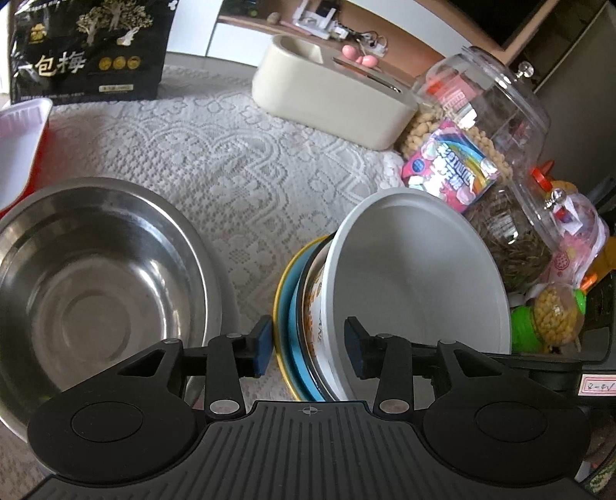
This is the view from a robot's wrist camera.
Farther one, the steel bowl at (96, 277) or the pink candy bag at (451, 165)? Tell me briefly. Farther: the pink candy bag
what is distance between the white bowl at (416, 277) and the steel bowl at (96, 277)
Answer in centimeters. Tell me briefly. Roughly 23.4 centimeters.
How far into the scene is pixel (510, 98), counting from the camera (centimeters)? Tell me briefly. Around 32.5 centimeters.
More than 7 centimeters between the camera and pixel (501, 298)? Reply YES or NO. YES
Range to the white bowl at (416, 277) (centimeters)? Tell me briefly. Maybe 19.8 centimeters.
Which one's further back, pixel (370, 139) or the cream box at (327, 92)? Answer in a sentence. It would be pixel (370, 139).
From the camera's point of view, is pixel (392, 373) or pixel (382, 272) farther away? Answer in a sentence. Pixel (382, 272) sits farther back.
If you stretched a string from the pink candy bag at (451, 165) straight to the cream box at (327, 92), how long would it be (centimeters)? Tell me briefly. ~20.4 centimeters
